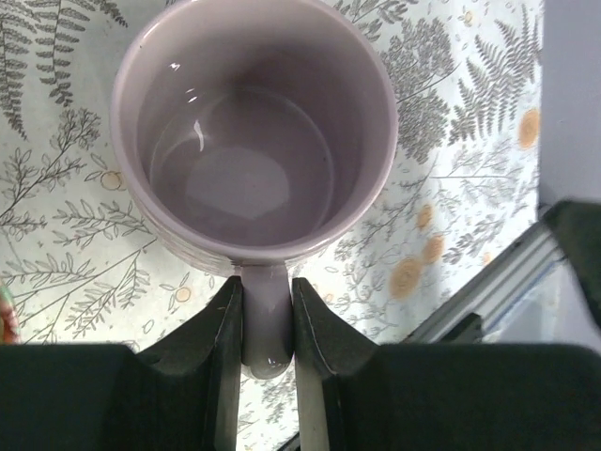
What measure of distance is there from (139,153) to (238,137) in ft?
0.156

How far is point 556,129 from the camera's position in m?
0.501

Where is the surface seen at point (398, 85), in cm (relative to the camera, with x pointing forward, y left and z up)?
(29.7, -7.0, 10.1)

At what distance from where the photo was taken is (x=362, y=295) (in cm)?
33.0

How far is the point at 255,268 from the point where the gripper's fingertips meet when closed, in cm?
1.9

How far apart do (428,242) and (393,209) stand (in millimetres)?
65

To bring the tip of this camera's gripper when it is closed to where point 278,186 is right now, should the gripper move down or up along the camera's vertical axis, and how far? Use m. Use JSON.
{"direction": "up", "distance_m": 0.037}

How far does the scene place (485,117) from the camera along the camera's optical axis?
375 mm

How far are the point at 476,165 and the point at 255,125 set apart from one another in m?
0.283

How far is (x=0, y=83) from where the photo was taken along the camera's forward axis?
156mm

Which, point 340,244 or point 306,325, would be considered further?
point 340,244

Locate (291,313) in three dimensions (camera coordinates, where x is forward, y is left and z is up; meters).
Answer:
(0.129, 0.003, -0.028)

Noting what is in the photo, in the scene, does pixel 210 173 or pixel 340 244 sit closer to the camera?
pixel 210 173

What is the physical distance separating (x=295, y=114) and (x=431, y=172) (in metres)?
0.207

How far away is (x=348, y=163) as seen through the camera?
0.160 m

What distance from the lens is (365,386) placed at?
0.036 meters

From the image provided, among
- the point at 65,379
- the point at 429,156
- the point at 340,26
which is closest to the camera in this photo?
the point at 65,379

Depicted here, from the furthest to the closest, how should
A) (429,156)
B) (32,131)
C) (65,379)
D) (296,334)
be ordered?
(429,156) → (32,131) → (296,334) → (65,379)

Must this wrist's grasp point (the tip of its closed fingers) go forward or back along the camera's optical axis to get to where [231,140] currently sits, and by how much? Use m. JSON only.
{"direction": "forward", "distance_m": 0.022}

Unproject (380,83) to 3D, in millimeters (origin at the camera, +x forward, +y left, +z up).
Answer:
(135, -26, 47)

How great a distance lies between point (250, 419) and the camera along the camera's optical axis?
28.8 cm

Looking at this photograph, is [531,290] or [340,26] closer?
[340,26]

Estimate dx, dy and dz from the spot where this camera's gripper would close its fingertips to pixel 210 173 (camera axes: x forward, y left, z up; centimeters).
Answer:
(1.9, 2.7, 4.2)

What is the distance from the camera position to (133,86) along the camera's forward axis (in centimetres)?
12.4

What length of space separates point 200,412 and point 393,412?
0.028 meters

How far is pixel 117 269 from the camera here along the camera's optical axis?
203 mm
